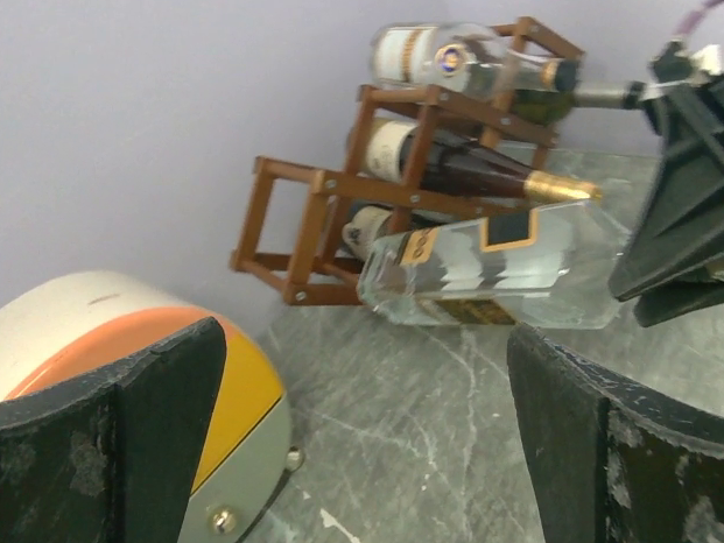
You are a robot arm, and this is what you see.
does the camera sit more than 6 inches from the spot at column 681, row 431
nope

what is distance of the spot at column 227, row 77 to the camera
In inches, please. Round it.
24 inches

Tell me how far into the scene the spot at column 337, row 311 sits, measured from the camera. In inches, please. Round it.
26 inches

Out of the spot at column 367, row 519 and the spot at column 494, row 296, which one is the farther away?
the spot at column 367, row 519

Kindly provide the distance between the spot at column 681, row 431 and the spot at column 367, row 519. In inches, please. Round it.
16 inches

Let me know the depth of the spot at column 217, row 324. In inches, please. Round it.
6 inches

